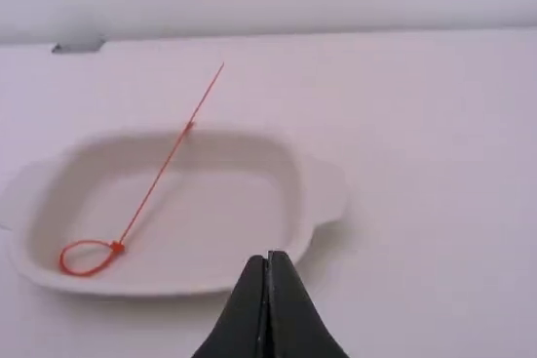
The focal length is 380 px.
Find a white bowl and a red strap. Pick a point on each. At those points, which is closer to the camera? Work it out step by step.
White bowl: at (236, 197), depth ≈ 31.0 cm
Red strap: at (116, 247), depth ≈ 27.3 cm
Compare the depths: 27.3 < 31.0
Closer: red strap
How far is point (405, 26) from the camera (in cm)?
55.9
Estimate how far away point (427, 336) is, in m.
0.229
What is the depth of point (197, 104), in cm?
41.3
